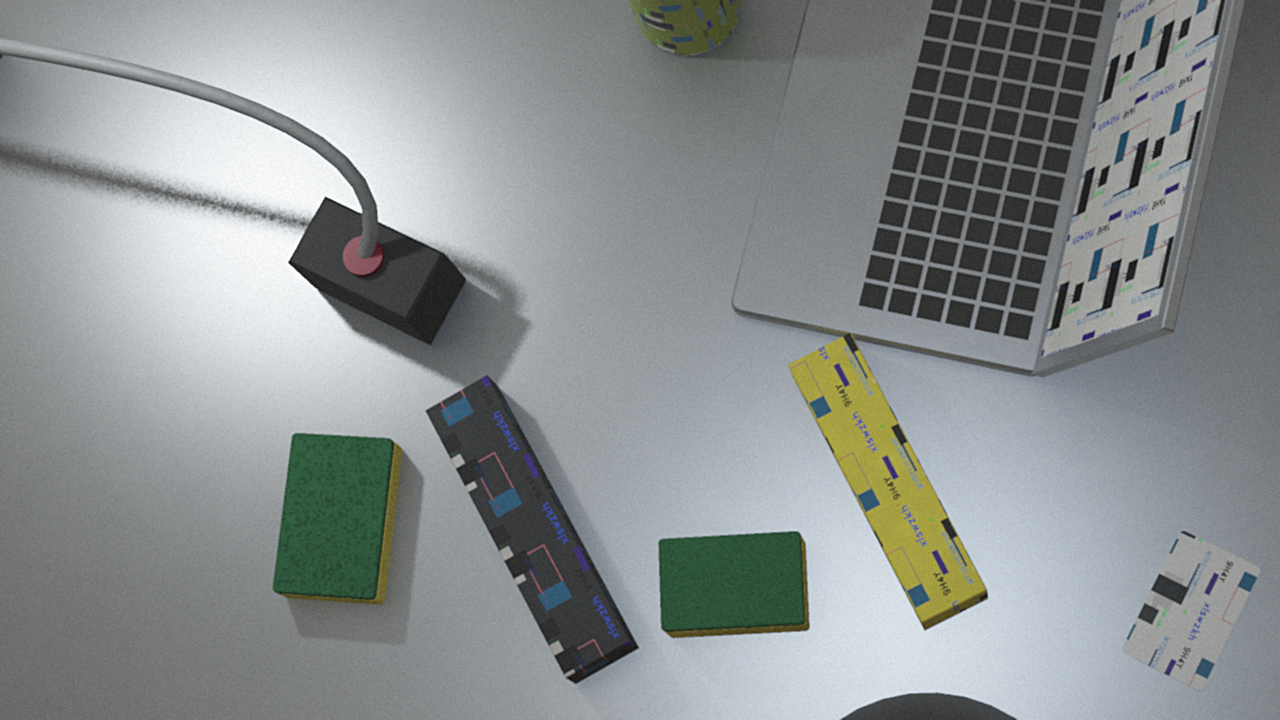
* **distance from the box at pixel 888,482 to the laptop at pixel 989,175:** 0.22 m
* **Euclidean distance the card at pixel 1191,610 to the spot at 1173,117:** 0.31 m
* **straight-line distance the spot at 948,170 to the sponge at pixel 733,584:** 0.31 m
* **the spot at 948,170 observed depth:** 1.54 m
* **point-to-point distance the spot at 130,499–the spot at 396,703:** 0.23 m
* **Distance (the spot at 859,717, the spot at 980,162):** 0.37 m
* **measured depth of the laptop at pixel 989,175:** 1.53 m
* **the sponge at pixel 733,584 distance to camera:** 1.47 m
